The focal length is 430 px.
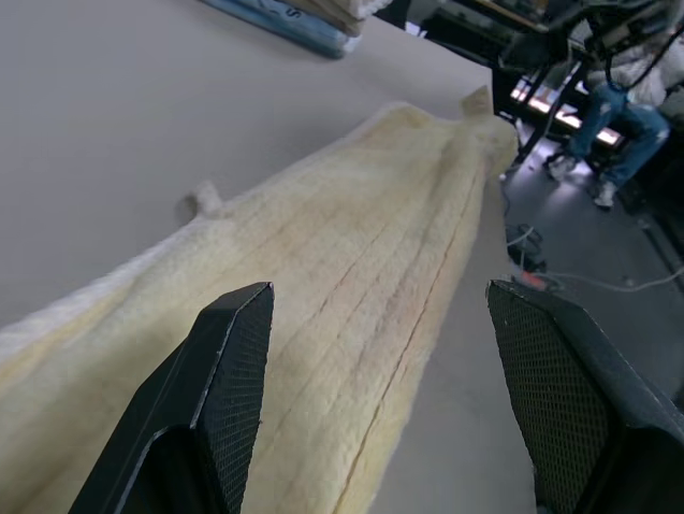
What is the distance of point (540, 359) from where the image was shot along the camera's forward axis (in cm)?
7.8

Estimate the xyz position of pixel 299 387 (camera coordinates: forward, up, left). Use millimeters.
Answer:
(139, -43, 14)

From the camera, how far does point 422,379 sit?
170 mm

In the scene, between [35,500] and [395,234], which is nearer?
[35,500]

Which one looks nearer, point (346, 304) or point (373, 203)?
point (346, 304)

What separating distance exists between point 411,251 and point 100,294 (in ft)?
0.49

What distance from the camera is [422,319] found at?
0.19 m

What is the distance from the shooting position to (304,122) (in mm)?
310

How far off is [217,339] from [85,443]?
64 millimetres

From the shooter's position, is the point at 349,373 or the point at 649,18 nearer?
the point at 349,373

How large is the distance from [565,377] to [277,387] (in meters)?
0.09

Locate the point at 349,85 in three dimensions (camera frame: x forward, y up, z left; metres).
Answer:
(0.399, 0.161, -0.007)

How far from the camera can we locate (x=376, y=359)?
16.3 centimetres

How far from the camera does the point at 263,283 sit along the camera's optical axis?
0.10 meters

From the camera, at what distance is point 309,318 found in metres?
0.17

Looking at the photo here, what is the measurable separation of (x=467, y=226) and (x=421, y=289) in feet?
0.26

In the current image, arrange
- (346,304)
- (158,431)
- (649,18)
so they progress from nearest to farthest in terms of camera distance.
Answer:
(158,431)
(346,304)
(649,18)

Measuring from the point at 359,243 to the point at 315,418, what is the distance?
10.4 centimetres

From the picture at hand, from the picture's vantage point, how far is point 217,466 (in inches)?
2.47

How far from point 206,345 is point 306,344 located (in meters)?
0.09

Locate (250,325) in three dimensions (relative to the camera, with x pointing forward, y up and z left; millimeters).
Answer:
(87, -14, 19)

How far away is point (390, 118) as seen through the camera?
365 millimetres

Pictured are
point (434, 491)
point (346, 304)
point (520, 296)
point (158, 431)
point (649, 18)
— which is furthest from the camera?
point (649, 18)
